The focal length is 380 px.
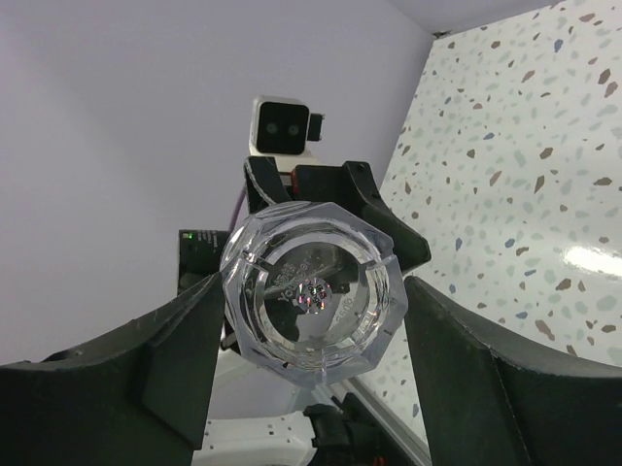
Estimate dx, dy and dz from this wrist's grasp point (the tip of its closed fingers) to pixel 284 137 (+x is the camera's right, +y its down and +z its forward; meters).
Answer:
(-0.026, -0.100, 0.159)

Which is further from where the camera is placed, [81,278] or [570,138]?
[81,278]

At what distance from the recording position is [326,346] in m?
0.134

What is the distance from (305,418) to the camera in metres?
0.575

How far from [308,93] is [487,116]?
0.333 m

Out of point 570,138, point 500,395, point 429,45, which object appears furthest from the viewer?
point 429,45

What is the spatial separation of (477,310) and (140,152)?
594 mm

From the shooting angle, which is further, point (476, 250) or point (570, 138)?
point (476, 250)

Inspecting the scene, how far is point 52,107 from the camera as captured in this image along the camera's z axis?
0.569 m

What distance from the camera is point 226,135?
698 mm

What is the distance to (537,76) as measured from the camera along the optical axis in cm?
57.6

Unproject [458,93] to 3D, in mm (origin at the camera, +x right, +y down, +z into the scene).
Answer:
(261, -272, 711)

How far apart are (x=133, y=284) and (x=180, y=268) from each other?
426 millimetres

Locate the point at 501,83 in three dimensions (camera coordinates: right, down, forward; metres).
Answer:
(0.305, -0.258, 0.630)

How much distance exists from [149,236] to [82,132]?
195mm

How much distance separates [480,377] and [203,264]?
0.906ft

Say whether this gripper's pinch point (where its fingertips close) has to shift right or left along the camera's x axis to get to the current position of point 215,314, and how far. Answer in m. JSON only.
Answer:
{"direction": "left", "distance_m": 0.035}

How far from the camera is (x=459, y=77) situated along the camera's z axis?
2.361 feet

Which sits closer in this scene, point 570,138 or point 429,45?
point 570,138

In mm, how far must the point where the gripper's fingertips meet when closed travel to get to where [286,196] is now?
116

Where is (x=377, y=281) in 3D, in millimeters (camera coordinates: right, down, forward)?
(21, 15, 134)

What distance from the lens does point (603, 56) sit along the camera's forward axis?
50.1cm

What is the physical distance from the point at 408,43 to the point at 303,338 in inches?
33.65

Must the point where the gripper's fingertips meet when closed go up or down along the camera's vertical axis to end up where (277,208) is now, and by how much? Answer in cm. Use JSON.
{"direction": "up", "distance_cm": 2.9}

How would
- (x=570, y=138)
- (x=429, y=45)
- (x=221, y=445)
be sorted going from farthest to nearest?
(x=429, y=45) → (x=570, y=138) → (x=221, y=445)

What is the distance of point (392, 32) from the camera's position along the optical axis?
2.631 ft

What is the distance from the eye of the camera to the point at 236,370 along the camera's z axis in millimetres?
391
